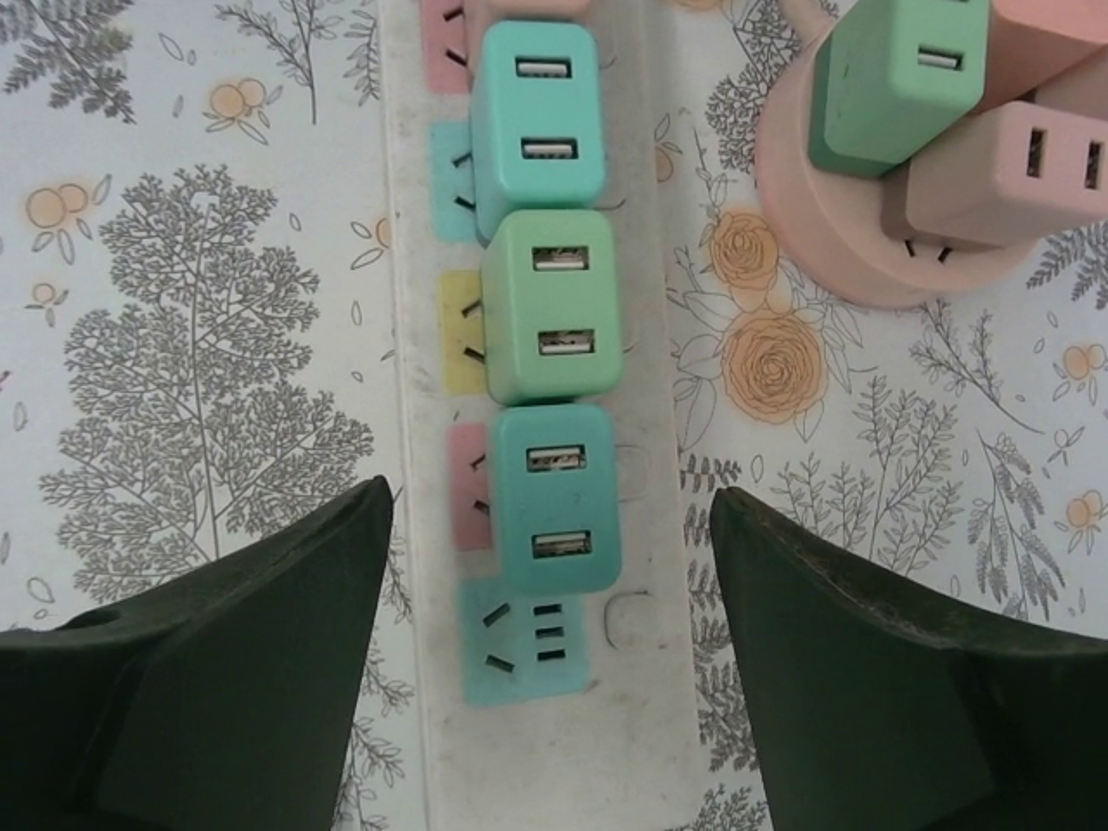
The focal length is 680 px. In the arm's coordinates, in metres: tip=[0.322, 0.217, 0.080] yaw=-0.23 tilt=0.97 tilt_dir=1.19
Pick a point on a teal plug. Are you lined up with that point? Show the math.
Teal plug: pixel (554, 502)
Spot straight below the gripper: (549, 500)
Gap right in the picture ≈ 0.000 m
Gap up in the picture ≈ -0.001 m
Picture right, in the arm's axes = (cos(yaw), sin(yaw)) = (cos(-0.23), sin(-0.23)) = (0.974, -0.228)
Picture up, in the arm's axes = (-sin(yaw), cos(yaw)) = (0.228, 0.974)
Move = gap right × picture right + gap up × picture up = 0.000 × (0.974, -0.228) + (-0.001) × (0.228, 0.974) = (0.000, -0.001) m
Goal = tip + move = (0.322, 0.217) + (0.000, -0.001) = (0.322, 0.216) m
Distance to move = √(0.000² + (-0.001)²) = 0.001 m
Lined up (within 0.02 m)? 0.001 < 0.02, so yes
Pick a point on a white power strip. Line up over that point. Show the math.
White power strip: pixel (644, 435)
Spot straight below the gripper: (549, 500)
Gap right in the picture ≈ 0.036 m
Gap up in the picture ≈ 0.017 m
Picture right, in the arm's axes = (cos(yaw), sin(yaw)) = (cos(-0.23), sin(-0.23)) = (0.974, -0.228)
Picture up, in the arm's axes = (-sin(yaw), cos(yaw)) = (0.228, 0.974)
Move = gap right × picture right + gap up × picture up = 0.036 × (0.974, -0.228) + 0.017 × (0.228, 0.974) = (0.039, 0.008) m
Goal = tip + move = (0.322, 0.217) + (0.039, 0.008) = (0.361, 0.225) m
Distance to move = √(0.039² + 0.008²) = 0.040 m
Lined up before the move (within 0.02 m)? 0.040 ≥ 0.02, so no
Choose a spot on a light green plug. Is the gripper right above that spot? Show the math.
Light green plug: pixel (551, 303)
Spot straight below the gripper: (549, 500)
Gap right in the picture ≈ -0.001 m
Gap up in the picture ≈ 0.041 m
Picture right, in the arm's axes = (cos(yaw), sin(yaw)) = (cos(-0.23), sin(-0.23)) = (0.974, -0.228)
Picture up, in the arm's axes = (-sin(yaw), cos(yaw)) = (0.228, 0.974)
Move = gap right × picture right + gap up × picture up = -0.001 × (0.974, -0.228) + 0.041 × (0.228, 0.974) = (0.008, 0.040) m
Goal = tip + move = (0.322, 0.217) + (0.008, 0.040) = (0.330, 0.257) m
Distance to move = √(0.008² + 0.040²) = 0.041 m
Lined up (within 0.02 m)? 0.041 ≥ 0.02, so no
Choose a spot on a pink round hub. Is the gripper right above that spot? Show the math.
Pink round hub: pixel (831, 260)
Spot straight below the gripper: (549, 500)
Gap right in the picture ≈ 0.104 m
Gap up in the picture ≈ 0.076 m
Picture right, in the arm's axes = (cos(yaw), sin(yaw)) = (cos(-0.23), sin(-0.23)) = (0.974, -0.228)
Picture up, in the arm's axes = (-sin(yaw), cos(yaw)) = (0.228, 0.974)
Move = gap right × picture right + gap up × picture up = 0.104 × (0.974, -0.228) + 0.076 × (0.228, 0.974) = (0.119, 0.050) m
Goal = tip + move = (0.322, 0.217) + (0.119, 0.050) = (0.441, 0.267) m
Distance to move = √(0.119² + 0.050²) = 0.129 m
Lined up (within 0.02 m)? 0.129 ≥ 0.02, so no
